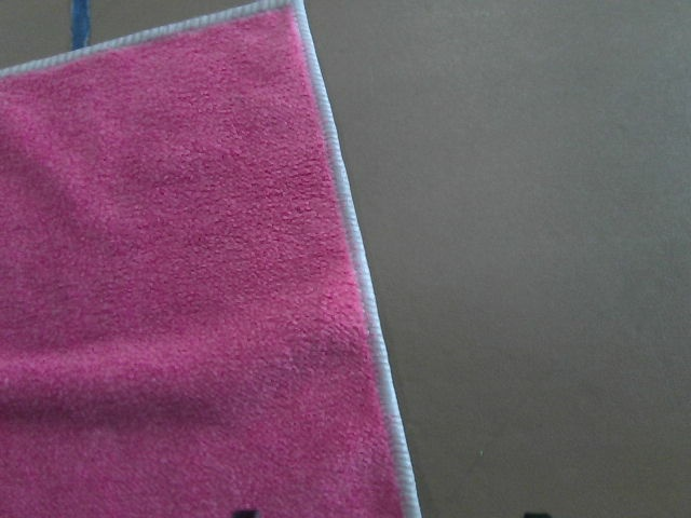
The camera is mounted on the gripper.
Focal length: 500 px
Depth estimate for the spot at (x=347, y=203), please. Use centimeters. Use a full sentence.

The spot at (x=347, y=203) lies at roughly 20.6 centimeters from the camera.

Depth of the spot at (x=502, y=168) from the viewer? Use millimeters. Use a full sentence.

Looking through the camera, the spot at (x=502, y=168) is about 205 millimeters away.

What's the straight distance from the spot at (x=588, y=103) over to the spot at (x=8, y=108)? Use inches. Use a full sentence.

Between the spot at (x=588, y=103) and the spot at (x=8, y=108), the distance is 10.2 inches.

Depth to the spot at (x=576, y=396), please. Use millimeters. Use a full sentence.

The range from the camera to the spot at (x=576, y=396) is 185 millimeters.

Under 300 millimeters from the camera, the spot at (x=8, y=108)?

yes

